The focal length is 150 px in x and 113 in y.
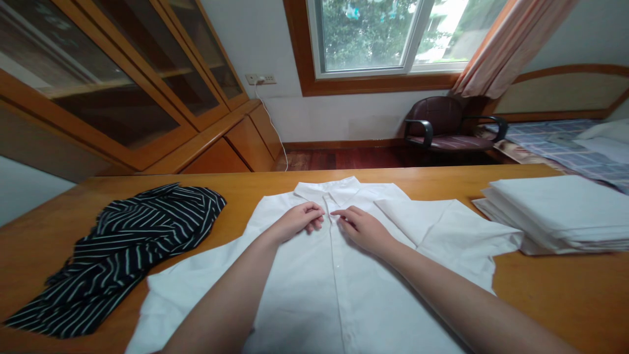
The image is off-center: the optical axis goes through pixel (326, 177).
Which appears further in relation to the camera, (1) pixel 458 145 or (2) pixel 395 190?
(1) pixel 458 145

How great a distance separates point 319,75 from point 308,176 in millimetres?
1244

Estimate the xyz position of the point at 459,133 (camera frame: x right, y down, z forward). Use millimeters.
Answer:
(1248, -547, 1448)

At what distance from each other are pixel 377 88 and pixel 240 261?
1.69 meters

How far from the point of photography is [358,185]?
456 mm

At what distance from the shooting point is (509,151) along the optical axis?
3.577ft

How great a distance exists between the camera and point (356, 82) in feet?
4.18

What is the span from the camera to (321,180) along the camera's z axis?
535 mm

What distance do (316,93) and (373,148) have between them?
0.92 metres

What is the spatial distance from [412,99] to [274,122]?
4.313 ft

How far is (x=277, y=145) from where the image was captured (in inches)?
62.89

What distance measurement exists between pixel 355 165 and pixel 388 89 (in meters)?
0.93

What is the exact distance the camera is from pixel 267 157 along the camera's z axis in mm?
1448

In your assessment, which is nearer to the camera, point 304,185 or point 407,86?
point 304,185

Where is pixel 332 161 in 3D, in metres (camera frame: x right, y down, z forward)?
(0.064, -0.224, 1.676)

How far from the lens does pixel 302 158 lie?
173.0cm

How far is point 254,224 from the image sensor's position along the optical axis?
0.38 metres

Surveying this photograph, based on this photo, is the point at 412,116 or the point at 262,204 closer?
the point at 262,204

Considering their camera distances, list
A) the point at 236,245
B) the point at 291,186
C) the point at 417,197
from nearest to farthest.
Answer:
the point at 236,245, the point at 417,197, the point at 291,186

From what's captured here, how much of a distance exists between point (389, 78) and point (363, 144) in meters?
0.76

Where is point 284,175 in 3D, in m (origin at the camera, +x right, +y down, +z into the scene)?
(-0.156, -0.007, 0.563)

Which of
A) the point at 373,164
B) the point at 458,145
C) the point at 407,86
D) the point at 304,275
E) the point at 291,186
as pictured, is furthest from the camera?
the point at 373,164

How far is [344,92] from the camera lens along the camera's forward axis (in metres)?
1.34
